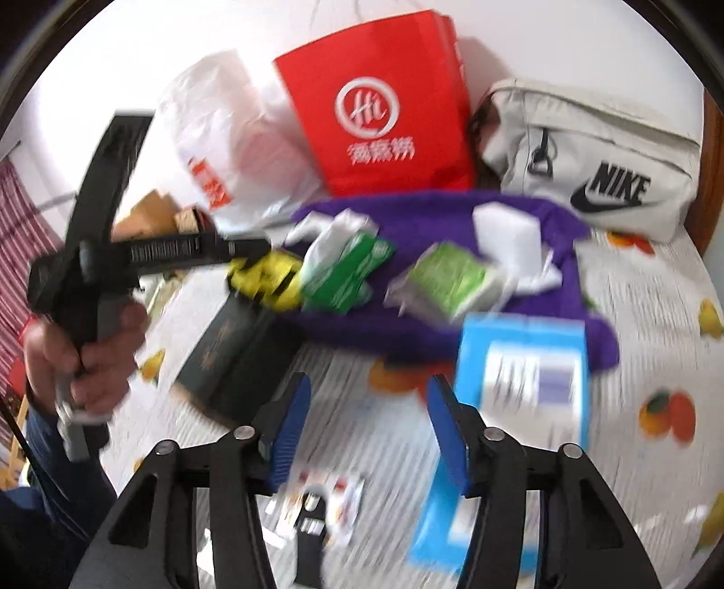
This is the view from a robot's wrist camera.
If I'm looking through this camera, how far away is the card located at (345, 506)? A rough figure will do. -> 0.17 m, roughly.
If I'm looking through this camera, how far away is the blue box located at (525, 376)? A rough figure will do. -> 0.14 m, roughly.
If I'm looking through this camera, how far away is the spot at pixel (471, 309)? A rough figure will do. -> 0.22 m, roughly.
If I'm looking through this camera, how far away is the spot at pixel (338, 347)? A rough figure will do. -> 0.26 m, roughly.
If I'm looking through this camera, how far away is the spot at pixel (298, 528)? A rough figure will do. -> 0.16 m, roughly.
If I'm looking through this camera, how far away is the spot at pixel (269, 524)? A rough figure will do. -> 0.17 m, roughly.
